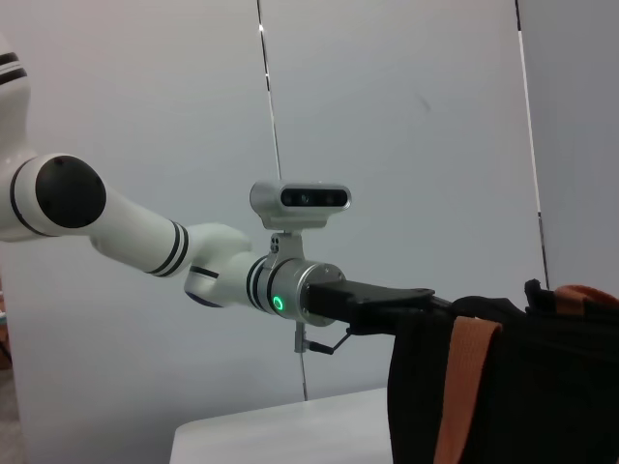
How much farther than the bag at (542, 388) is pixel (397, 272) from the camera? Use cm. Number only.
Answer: 60.4
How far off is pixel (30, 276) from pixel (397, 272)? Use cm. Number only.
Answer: 52.6
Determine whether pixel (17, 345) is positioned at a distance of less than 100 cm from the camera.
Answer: Yes
